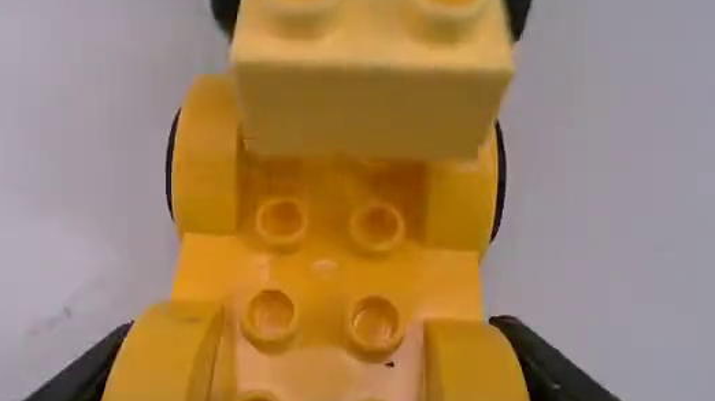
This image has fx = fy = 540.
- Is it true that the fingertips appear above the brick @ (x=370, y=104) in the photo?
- no
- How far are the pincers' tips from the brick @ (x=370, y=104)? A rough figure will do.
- 0.05 m
